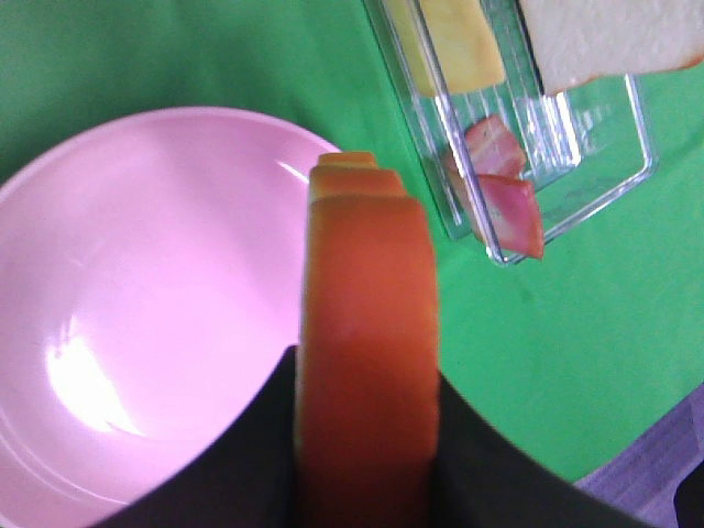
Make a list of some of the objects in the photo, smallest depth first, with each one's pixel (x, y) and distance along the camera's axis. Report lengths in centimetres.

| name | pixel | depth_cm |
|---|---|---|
| yellow cheese slice | [465, 46] | 23.2 |
| pink plate | [151, 263] | 24.0 |
| clear plastic container | [586, 146] | 36.4 |

